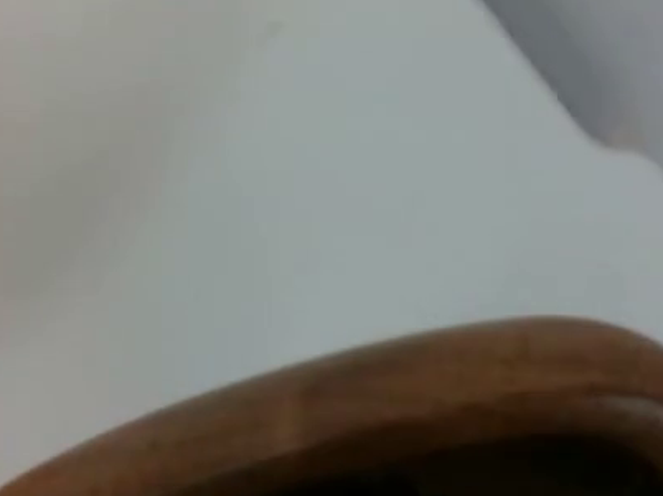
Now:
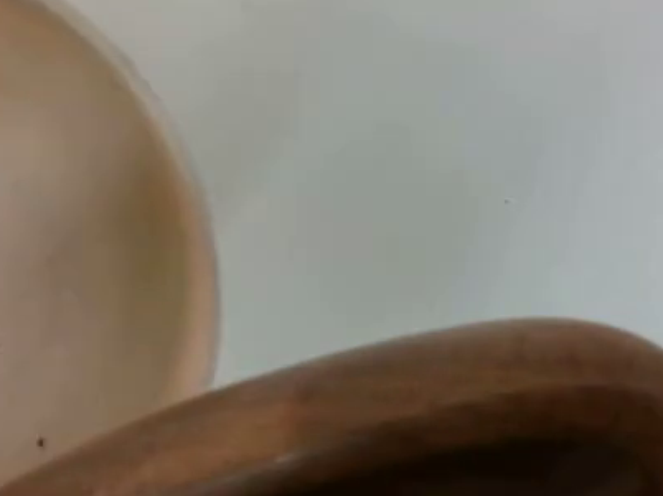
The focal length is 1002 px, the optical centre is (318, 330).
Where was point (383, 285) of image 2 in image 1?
[83, 391]
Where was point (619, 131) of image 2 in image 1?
[303, 235]
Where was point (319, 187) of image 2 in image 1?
[11, 286]
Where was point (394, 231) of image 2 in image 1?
[94, 333]
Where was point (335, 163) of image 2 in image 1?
[29, 261]
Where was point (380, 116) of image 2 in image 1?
[76, 212]
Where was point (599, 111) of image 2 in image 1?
[285, 216]
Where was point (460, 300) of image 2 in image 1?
[163, 403]
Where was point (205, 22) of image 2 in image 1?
out of view
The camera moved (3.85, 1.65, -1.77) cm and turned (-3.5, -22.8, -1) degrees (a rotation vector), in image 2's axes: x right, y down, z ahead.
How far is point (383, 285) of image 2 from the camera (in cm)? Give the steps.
Same point in image 1: (83, 391)
Lens distortion: small
Without the rotation = (83, 391) rotated by (3.5, 22.8, 1) degrees = (487, 328)
Parallax in x = 487 − 383 = 104 px
Pixels from centre = 487 − 318 = 169 px
Depth = (focal length × move right − pixels from centre × move ahead) / parallax = (1002 × 3.85 − 169 × (-1.77)) / 104 = (3857.7 − (-299.13)) / 104 = 4156.83 / 104 = 40.0 cm
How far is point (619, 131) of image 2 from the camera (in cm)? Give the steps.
Same point in image 1: (303, 235)
Lens distortion: small
Without the rotation = (303, 235) rotated by (3.5, 22.8, 1) degrees = (726, 165)
Parallax in x = 726 − 619 = 107 px
Pixels from centre = 726 − 318 = 408 px
Depth = (focal length × move right − pixels from centre × move ahead) / parallax = (1002 × 3.85 − 408 × (-1.77)) / 107 = (3857.7 − (-722.16)) / 107 = 4579.86 / 107 = 42.8 cm
